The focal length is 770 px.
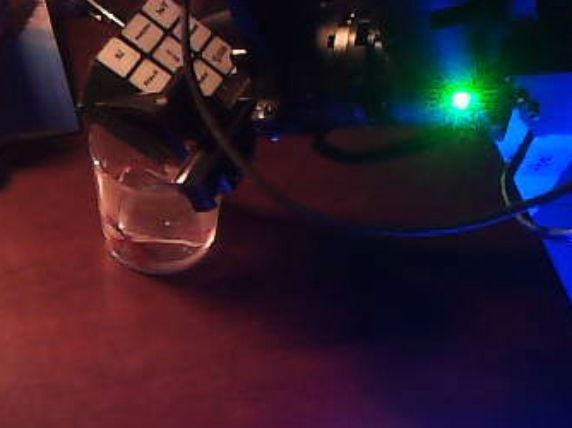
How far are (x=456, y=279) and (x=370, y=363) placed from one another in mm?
91

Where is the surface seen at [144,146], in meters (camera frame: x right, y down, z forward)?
(-0.071, -0.034, 0.387)

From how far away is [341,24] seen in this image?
345mm

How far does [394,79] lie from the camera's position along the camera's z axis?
0.321 meters

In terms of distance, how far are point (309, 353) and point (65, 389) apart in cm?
14.5

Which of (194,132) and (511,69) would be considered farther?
(194,132)

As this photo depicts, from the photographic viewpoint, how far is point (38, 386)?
44.8cm

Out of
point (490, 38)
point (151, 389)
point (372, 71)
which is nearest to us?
point (490, 38)

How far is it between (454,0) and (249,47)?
10.6 centimetres

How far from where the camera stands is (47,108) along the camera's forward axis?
0.556 metres

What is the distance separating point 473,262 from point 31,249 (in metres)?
0.295

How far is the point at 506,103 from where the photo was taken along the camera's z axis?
12.00 inches

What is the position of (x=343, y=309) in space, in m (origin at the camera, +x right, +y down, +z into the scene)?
(0.037, 0.061, 0.504)

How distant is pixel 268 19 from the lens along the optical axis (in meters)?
0.344

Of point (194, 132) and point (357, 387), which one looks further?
point (357, 387)

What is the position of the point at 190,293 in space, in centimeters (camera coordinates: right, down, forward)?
(-6.0, 5.1, 49.5)

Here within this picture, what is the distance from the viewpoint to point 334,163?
572mm

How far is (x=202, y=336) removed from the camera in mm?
480

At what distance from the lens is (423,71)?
11.96 inches

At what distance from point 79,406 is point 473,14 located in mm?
308

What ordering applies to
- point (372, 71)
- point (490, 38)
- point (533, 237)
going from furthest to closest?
point (533, 237) > point (372, 71) > point (490, 38)

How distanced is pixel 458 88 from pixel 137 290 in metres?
0.266

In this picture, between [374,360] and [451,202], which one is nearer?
[374,360]
